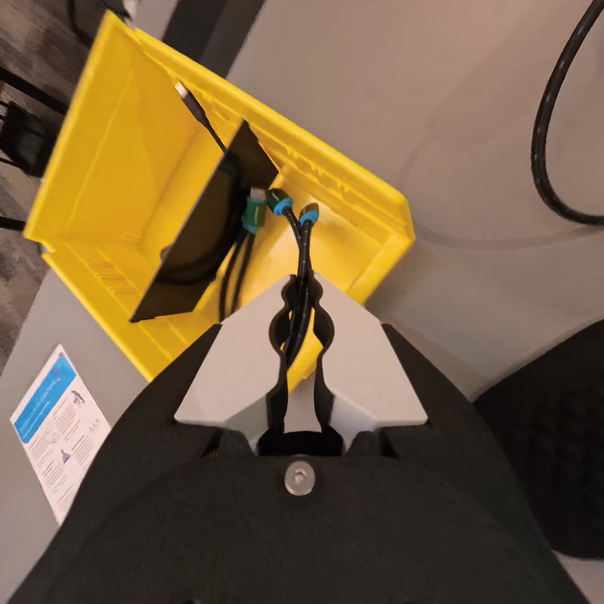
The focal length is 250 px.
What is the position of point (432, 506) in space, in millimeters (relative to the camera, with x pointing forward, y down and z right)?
(45, 37, 23)

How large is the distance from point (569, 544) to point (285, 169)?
365mm

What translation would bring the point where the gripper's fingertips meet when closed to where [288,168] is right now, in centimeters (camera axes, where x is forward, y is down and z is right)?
(7.6, -10.4, -1.3)

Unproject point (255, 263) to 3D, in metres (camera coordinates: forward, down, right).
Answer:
(0.278, -0.042, -0.051)

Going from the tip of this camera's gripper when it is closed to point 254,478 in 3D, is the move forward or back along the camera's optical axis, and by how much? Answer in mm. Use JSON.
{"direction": "back", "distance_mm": 103}

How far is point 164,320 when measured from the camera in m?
0.26

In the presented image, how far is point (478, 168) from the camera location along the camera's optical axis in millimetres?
210

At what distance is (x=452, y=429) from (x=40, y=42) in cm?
260.2

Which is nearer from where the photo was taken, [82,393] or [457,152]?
[457,152]

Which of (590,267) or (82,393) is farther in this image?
(82,393)

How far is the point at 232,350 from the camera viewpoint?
8.3 centimetres

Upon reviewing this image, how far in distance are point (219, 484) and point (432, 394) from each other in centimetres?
5.6

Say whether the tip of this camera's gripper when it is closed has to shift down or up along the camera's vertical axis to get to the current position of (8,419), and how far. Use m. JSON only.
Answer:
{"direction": "down", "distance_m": 0.238}

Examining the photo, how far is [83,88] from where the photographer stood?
8.39 inches

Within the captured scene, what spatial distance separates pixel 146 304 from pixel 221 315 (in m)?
0.08

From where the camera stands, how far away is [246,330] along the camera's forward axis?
9.2 cm

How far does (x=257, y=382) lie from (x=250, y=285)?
217 mm

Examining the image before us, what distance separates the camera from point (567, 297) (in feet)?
0.63

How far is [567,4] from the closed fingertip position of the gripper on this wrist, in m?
0.29

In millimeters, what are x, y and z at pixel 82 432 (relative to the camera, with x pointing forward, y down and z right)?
(410, 212, -355)

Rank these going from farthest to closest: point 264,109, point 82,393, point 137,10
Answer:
point 82,393
point 137,10
point 264,109

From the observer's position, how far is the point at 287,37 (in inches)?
10.25

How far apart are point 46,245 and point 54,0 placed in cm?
230.5

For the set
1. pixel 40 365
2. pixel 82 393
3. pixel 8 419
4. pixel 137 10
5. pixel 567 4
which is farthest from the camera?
pixel 8 419

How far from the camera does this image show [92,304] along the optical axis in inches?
8.78

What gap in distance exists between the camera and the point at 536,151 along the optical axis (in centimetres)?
15.5

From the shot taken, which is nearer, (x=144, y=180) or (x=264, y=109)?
(x=264, y=109)
